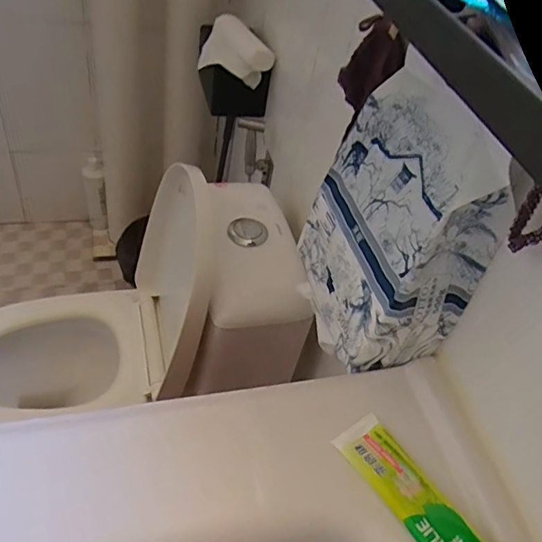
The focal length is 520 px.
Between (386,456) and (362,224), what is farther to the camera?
(362,224)

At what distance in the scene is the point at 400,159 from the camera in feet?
1.727

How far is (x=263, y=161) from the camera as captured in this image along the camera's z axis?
3.744 ft

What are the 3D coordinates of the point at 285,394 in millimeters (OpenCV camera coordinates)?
(16, 129, 547)

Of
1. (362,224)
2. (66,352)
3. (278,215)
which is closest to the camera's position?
(362,224)

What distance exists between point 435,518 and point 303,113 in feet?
2.589

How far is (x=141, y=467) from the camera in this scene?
487mm

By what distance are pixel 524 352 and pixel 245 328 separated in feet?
1.382

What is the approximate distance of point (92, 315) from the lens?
110.6 centimetres

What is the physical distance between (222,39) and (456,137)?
0.795m

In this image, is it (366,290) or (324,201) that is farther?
(324,201)

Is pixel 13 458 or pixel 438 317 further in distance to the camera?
pixel 438 317

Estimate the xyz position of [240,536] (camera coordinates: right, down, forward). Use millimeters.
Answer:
(-29, 245, 482)

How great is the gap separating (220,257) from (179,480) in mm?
421

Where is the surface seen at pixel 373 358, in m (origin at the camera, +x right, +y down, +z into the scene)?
(0.112, 0.095, 0.566)

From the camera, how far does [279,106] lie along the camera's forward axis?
108.8cm

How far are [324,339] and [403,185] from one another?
0.731 ft

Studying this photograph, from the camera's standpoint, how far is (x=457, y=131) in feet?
1.542

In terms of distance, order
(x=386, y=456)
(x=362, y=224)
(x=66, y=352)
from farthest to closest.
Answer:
1. (x=66, y=352)
2. (x=362, y=224)
3. (x=386, y=456)

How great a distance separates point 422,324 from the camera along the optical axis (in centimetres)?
53.8

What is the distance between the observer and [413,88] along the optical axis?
20.41 inches

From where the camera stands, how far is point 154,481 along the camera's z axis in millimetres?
485

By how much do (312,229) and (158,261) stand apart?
522 millimetres
